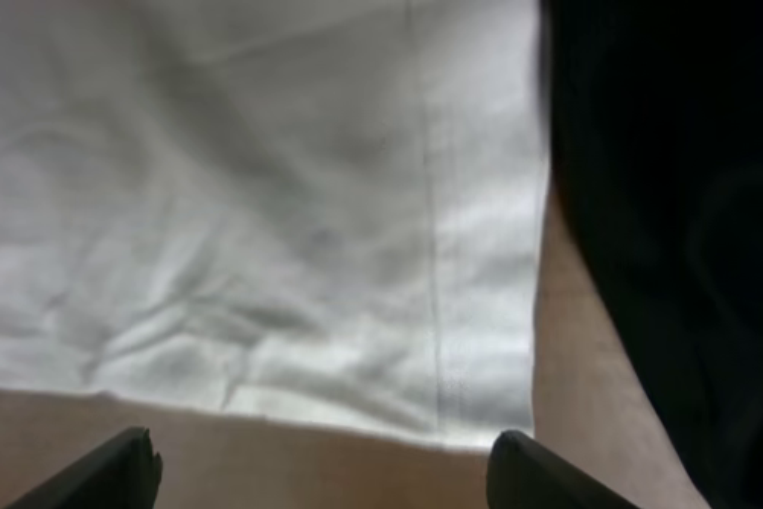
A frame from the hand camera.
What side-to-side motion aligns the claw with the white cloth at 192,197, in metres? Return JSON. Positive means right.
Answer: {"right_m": -0.039}
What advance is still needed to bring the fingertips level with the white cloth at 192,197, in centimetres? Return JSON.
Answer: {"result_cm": 7.0}
